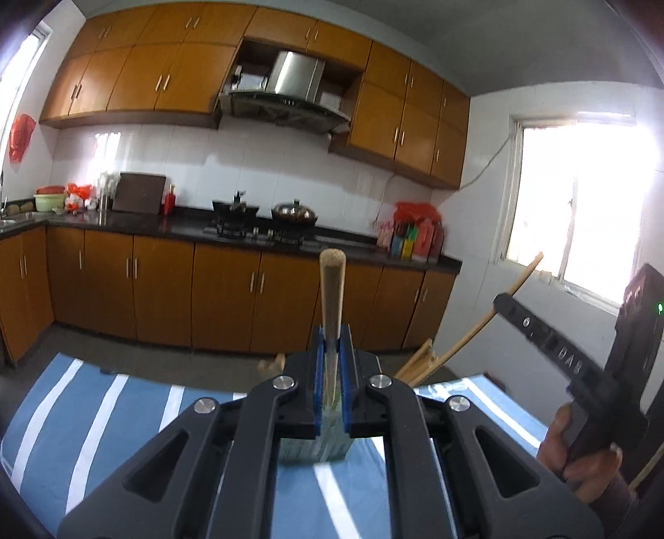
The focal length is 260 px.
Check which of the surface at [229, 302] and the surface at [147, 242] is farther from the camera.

the surface at [229, 302]

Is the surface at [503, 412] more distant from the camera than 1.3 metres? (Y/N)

N

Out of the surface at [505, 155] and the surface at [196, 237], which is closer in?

the surface at [196, 237]

